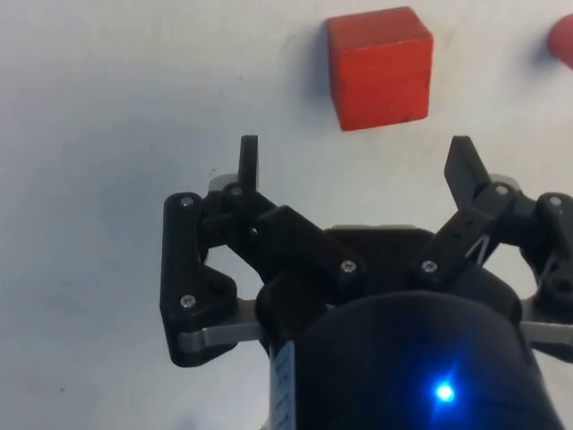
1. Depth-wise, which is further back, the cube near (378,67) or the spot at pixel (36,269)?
spot at pixel (36,269)
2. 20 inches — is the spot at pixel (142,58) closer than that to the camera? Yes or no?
Yes
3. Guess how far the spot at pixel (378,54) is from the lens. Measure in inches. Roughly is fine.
11
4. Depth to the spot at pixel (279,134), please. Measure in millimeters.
369
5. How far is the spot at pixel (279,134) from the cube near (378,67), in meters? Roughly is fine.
0.10
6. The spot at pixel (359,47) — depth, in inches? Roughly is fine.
11
